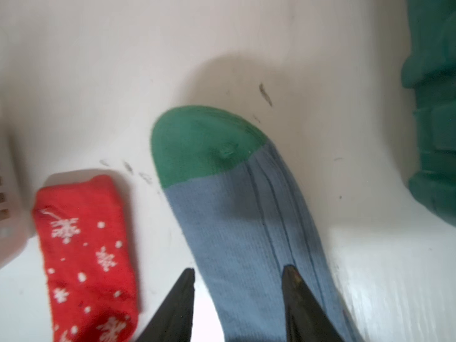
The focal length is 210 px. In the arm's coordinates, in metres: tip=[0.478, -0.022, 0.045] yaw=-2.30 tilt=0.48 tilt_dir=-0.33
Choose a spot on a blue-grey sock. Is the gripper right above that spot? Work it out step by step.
Blue-grey sock: pixel (238, 210)
Spot straight below the gripper: (241, 258)
Gap right in the picture ≈ -0.001 m
Gap up in the picture ≈ 0.025 m
Picture right, in the arm's axes = (cos(yaw), sin(yaw)) = (cos(-2.30), sin(-2.30)) = (-0.666, -0.746)
Picture up, in the arm's axes = (-sin(yaw), cos(yaw)) = (0.746, -0.666)
Move = gap right × picture right + gap up × picture up = -0.001 × (-0.666, -0.746) + 0.025 × (0.746, -0.666) = (0.019, -0.016) m
Target = tip + move = (0.478, -0.022) + (0.019, -0.016) = (0.497, -0.038) m
Length of the move = √(0.019² + (-0.016)²) = 0.025 m
Lined up (within 0.02 m)? 0.025 ≥ 0.02, so no
